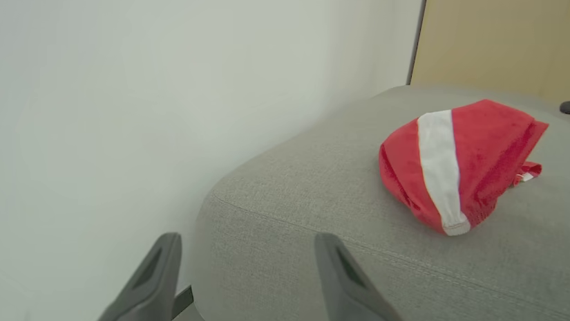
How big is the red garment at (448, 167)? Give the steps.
Real size ≈ 13.1 cm
Edges: (405, 203), (518, 110)
Apparent size = √((518 - 405)² + (203 - 110)²) = 146 px
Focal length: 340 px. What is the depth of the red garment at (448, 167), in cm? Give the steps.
Distance = focal length × real size / apparent size = 340 × 13.1 / 146 = 30.5 cm
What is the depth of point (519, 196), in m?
0.367
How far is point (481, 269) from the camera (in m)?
0.300
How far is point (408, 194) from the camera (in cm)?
33.9
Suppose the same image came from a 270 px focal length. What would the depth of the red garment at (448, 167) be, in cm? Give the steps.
Distance = focal length × real size / apparent size = 270 × 13.1 / 146 = 24.2 cm
